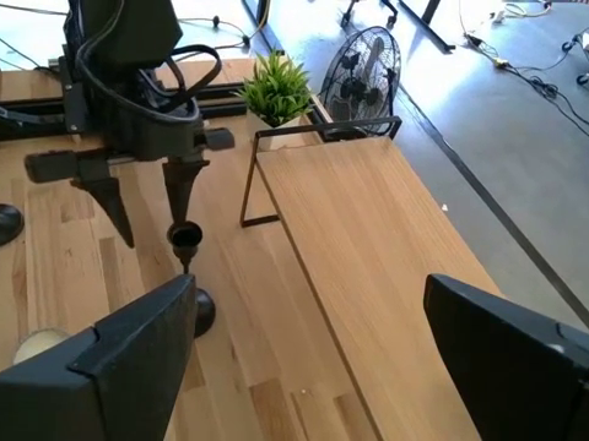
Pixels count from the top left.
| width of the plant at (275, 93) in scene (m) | 0.097 |
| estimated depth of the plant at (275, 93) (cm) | 60.7 |
